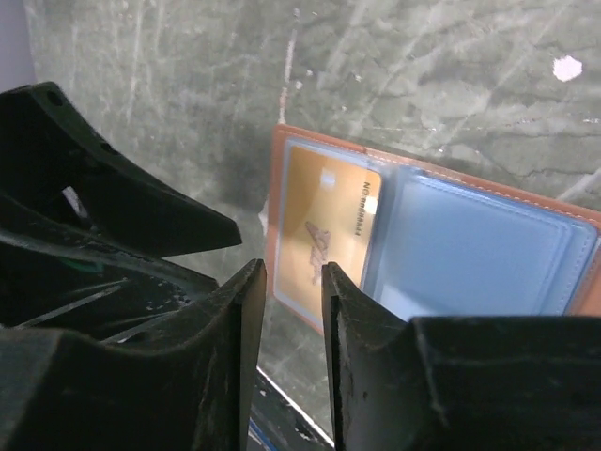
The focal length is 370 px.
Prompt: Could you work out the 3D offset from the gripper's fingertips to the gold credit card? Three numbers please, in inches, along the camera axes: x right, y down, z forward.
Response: 0.6, -1.2, 0.8

